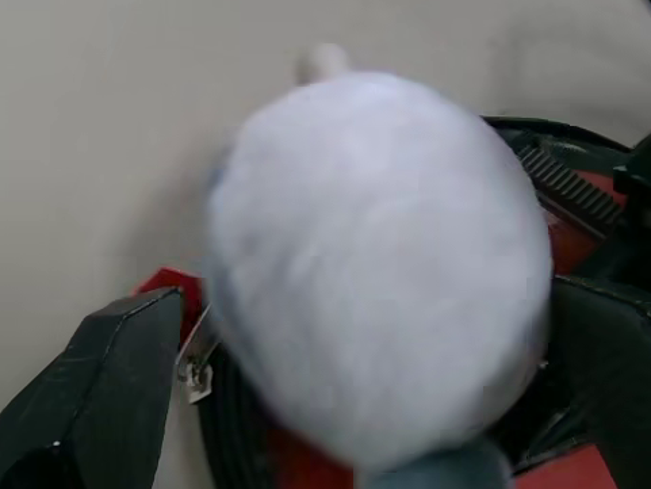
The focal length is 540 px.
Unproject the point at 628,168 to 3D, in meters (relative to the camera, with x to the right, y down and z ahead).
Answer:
(0.070, -0.017, 0.122)

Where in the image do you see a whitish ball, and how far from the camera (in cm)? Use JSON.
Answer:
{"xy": [379, 266], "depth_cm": 8.5}

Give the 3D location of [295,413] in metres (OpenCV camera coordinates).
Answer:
(-0.005, 0.030, 0.095)

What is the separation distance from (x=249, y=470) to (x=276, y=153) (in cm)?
7.6

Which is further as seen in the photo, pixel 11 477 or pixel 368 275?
pixel 368 275

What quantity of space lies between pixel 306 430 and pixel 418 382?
0.02 m

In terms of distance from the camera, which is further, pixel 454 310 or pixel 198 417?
pixel 198 417

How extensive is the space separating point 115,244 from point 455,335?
0.368 feet

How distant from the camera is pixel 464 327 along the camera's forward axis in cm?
8.7

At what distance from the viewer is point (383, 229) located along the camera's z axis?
86 mm

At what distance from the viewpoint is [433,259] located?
86 millimetres

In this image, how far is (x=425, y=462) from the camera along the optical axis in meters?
0.10

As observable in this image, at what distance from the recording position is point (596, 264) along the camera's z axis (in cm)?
13.2

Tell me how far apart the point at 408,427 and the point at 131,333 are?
0.154ft

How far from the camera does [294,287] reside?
0.09 meters

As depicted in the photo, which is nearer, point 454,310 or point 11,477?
point 11,477

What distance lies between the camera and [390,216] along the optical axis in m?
0.09

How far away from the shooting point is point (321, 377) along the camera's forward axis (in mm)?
90
